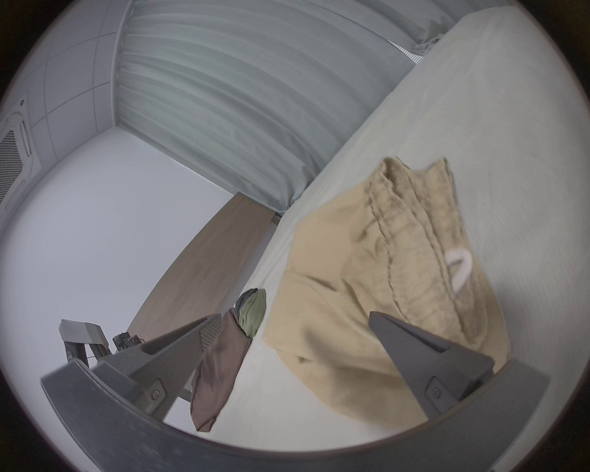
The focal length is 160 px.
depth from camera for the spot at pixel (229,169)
about 4 ft
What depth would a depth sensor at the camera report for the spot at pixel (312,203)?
about 2 ft
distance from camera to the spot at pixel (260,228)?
about 4 ft
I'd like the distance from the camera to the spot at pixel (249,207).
about 4 ft
